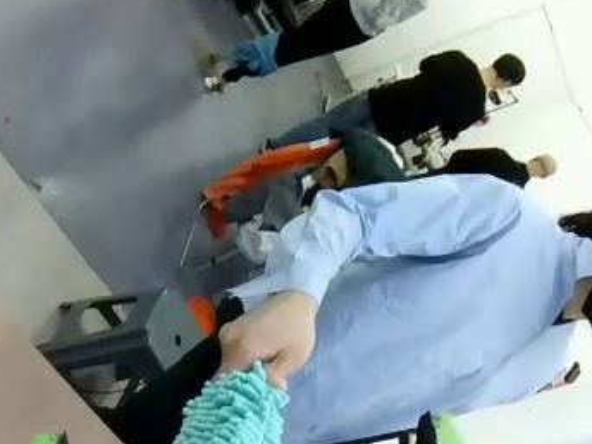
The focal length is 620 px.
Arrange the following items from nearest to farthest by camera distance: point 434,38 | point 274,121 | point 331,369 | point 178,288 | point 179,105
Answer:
point 331,369 → point 178,288 → point 179,105 → point 274,121 → point 434,38

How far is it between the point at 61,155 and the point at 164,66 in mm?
1165

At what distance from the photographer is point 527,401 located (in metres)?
2.200

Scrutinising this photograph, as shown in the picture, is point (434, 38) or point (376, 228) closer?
point (376, 228)

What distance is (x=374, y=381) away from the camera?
2.936 ft

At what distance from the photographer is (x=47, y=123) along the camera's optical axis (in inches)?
81.91

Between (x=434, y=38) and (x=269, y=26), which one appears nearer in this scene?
(x=269, y=26)

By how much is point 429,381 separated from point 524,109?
6.031m

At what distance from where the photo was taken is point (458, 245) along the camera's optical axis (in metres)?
0.828

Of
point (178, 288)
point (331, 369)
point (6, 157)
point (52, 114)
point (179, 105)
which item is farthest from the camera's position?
point (179, 105)

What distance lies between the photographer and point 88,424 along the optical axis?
0.661 meters

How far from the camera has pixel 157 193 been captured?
8.486ft

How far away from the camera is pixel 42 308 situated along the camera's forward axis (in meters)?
1.758

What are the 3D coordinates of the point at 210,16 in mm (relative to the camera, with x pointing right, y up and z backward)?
(-530, 1364, -3928)

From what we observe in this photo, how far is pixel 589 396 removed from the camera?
2069mm

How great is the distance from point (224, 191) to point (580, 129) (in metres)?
4.098

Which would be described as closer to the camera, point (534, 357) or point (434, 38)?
point (534, 357)

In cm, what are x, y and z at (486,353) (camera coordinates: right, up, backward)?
(28.2, -18.6, -87.0)

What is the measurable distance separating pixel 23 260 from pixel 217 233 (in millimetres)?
1275

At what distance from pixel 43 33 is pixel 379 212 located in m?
1.944

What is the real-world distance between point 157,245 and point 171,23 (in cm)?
151.8

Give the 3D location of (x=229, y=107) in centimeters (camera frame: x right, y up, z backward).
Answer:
(-38.4, 68.7, -365.6)

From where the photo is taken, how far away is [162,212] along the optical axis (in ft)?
8.432
